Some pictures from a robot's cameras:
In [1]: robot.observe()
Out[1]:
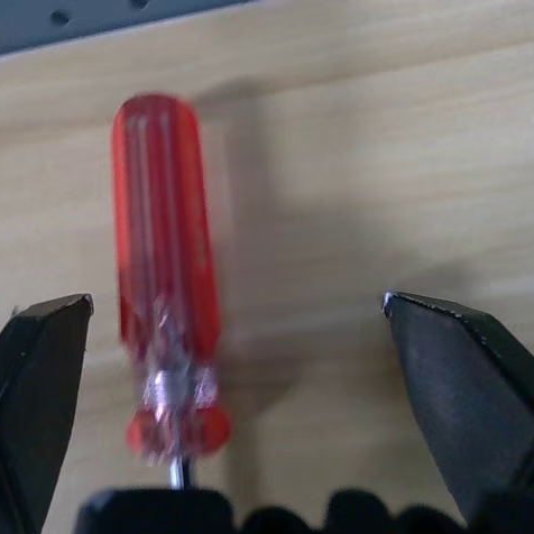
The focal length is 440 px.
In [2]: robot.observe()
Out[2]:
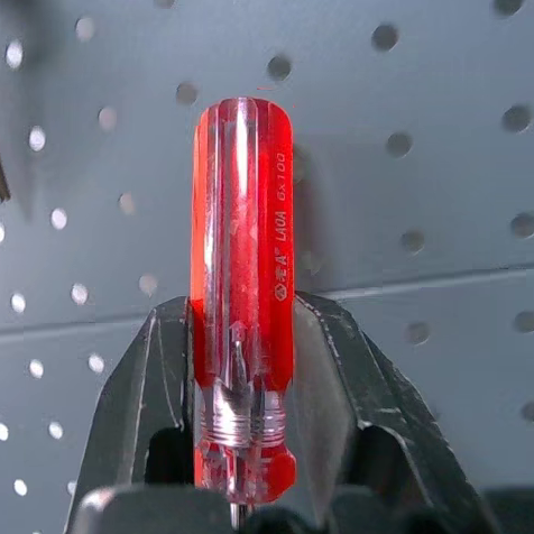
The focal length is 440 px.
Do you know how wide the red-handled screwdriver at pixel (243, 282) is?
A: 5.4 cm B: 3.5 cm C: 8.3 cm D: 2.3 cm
D
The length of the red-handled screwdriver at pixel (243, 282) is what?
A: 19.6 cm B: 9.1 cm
B
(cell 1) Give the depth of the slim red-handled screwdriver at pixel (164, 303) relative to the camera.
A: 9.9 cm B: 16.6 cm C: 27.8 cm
A
